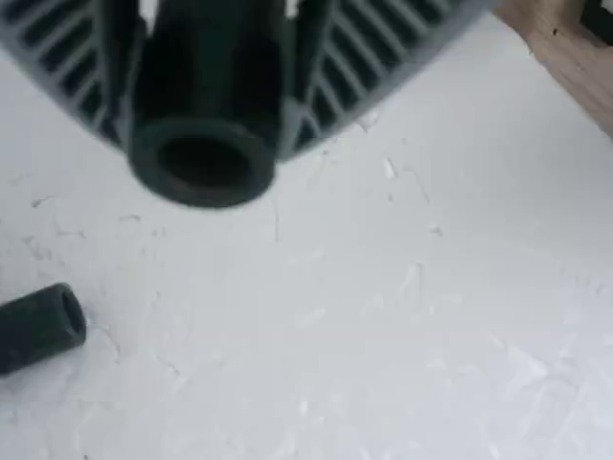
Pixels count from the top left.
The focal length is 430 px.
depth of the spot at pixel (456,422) From the lens, the spot at pixel (456,422) is about 11.4 inches away.
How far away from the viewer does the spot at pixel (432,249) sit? From the viewpoint of this photo, the spot at pixel (432,249) is 10.7 inches away.
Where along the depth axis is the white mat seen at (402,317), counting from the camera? In camera coordinates, the white mat seen at (402,317) has a depth of 10.8 inches.
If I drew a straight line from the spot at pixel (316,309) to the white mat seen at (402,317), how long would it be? Taking depth into account, the spot at pixel (316,309) and the white mat seen at (402,317) are 2.2 inches apart.
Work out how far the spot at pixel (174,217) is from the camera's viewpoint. The estimated depth of the spot at pixel (174,217) from the camera is 9.8 inches.
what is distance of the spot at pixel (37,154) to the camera The z-distance from the camera to the spot at pixel (37,154) is 9.3 inches.
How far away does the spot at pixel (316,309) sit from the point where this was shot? The spot at pixel (316,309) sits 10.5 inches from the camera.
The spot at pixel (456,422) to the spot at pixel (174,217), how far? Measured in 3D, the distance from the spot at pixel (456,422) to the spot at pixel (174,217) is 8.8 inches.
